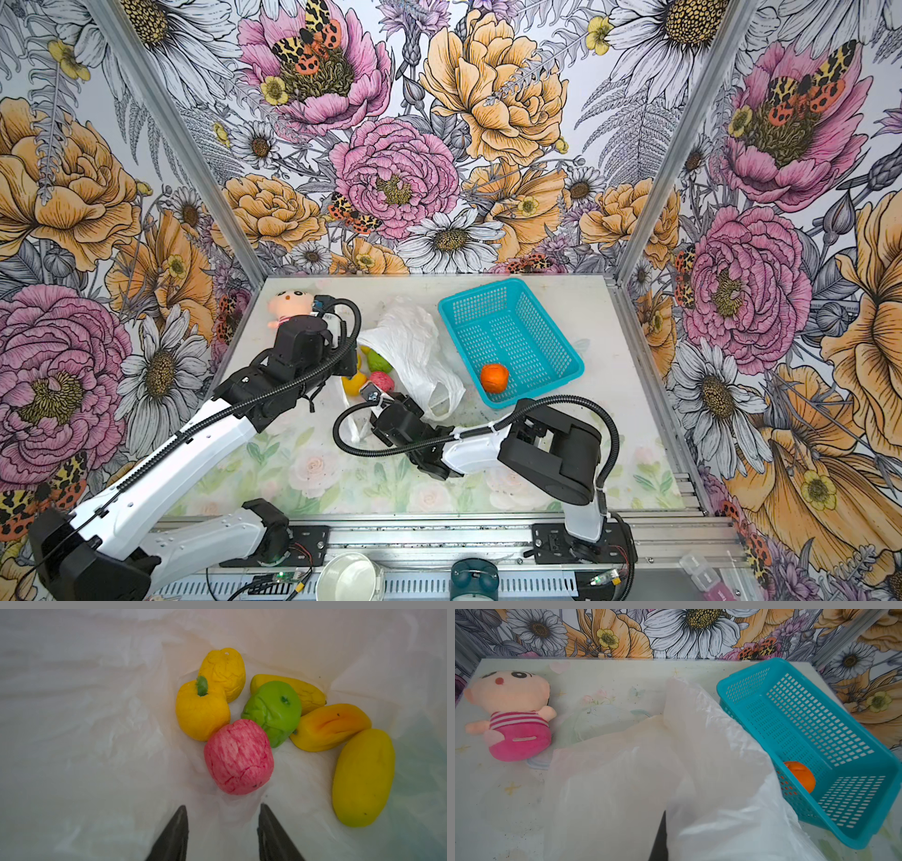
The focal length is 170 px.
The forward offset of the pink-red fruit @ (238, 756) from the gripper's fingertips along the tool axis is 2.0 inches.
Expressed in the hand's own frame, the displacement to the green fruit @ (273, 712) is 2.0 inches right, 0.3 inches up and 4.0 inches forward.
I need to move sideways to line up with the pink-red fruit @ (238, 756), and the move is 0.5 inches right.
